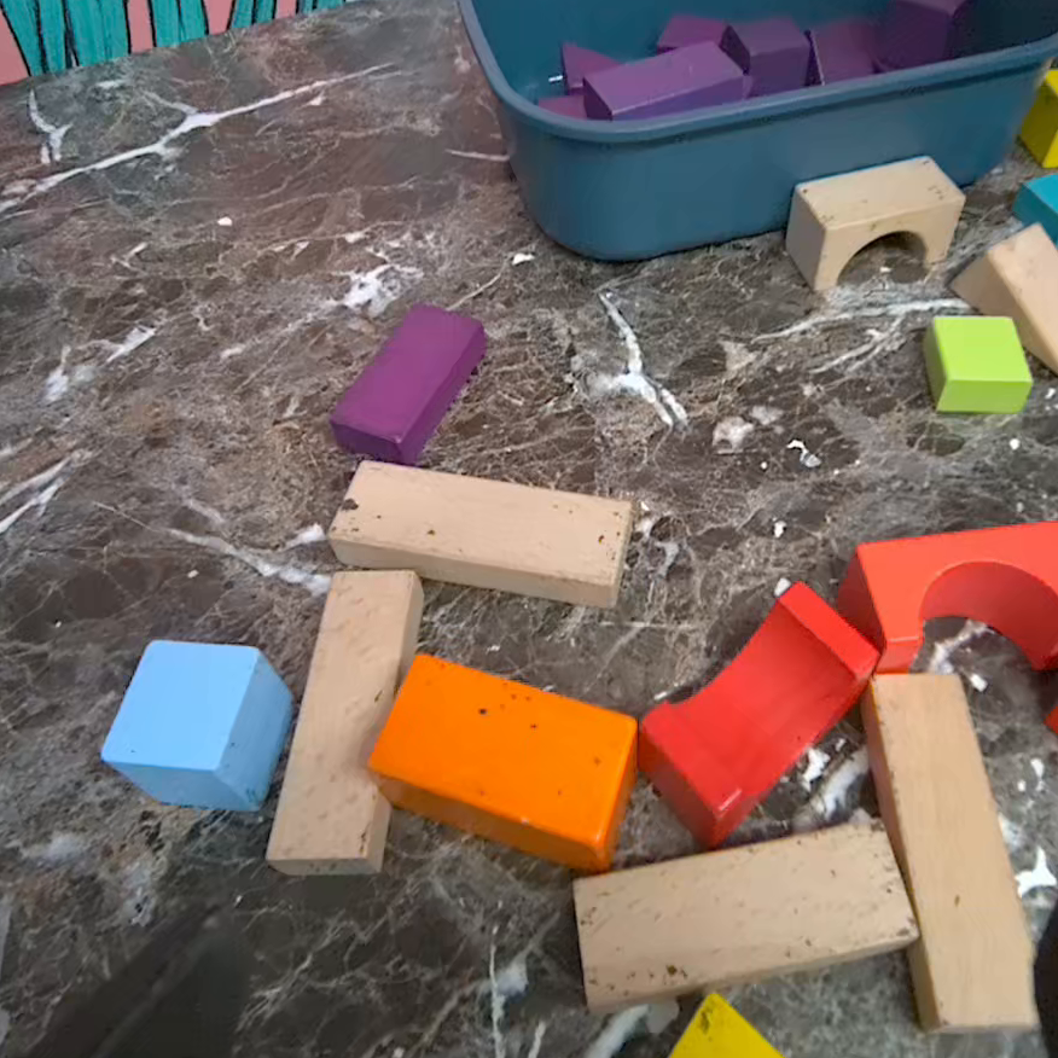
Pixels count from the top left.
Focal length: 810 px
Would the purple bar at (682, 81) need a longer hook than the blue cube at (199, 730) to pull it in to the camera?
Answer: yes
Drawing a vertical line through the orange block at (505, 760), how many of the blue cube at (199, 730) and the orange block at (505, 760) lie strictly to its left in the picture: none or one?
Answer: one
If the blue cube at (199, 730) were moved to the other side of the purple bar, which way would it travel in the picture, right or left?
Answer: right
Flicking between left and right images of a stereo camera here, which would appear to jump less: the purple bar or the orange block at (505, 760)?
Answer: the purple bar
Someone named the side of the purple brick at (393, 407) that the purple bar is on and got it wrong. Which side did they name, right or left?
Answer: left
